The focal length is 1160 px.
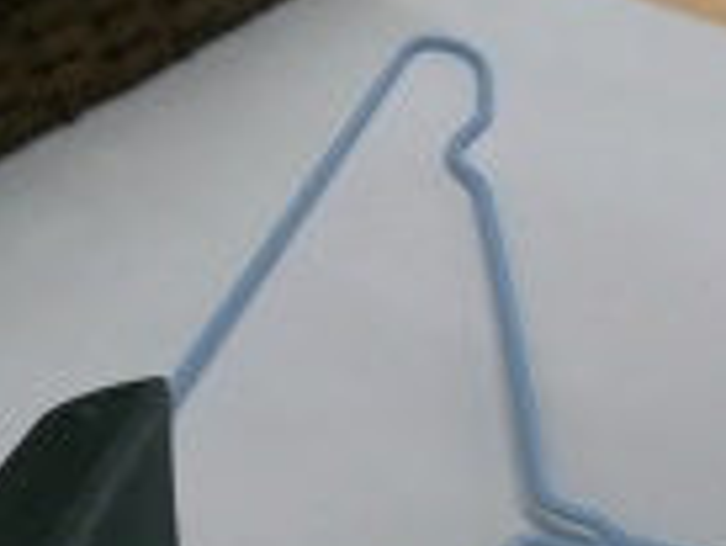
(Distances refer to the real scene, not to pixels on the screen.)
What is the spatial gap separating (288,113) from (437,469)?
16.1 centimetres

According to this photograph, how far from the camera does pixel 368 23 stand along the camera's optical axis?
434 millimetres

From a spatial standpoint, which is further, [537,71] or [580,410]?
[537,71]

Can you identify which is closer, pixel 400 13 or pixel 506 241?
pixel 506 241

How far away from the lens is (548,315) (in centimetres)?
31.4

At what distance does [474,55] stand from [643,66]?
58mm

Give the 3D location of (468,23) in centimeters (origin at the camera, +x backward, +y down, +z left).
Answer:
(-43.0, -8.9, -3.9)

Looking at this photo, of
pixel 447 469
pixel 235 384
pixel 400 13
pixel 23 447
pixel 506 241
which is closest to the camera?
pixel 23 447

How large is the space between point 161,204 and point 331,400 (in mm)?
100

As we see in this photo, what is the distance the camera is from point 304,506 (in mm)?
270

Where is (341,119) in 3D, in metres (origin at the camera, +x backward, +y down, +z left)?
(-0.389, -0.050, 0.007)

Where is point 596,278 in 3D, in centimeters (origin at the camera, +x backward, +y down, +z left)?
(-32.4, 0.2, -6.5)

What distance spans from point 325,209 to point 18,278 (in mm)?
92

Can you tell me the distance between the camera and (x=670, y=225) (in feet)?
1.11

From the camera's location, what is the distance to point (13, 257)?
346 millimetres

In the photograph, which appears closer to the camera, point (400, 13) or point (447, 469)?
point (447, 469)

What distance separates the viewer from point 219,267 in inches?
13.29

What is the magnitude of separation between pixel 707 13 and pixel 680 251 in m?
0.17

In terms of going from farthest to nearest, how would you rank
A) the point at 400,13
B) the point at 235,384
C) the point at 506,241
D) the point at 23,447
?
1. the point at 400,13
2. the point at 506,241
3. the point at 235,384
4. the point at 23,447

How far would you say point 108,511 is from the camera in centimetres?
8.0

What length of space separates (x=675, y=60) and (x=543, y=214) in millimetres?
95

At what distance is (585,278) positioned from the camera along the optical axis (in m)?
0.32

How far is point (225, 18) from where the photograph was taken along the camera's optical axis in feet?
1.41
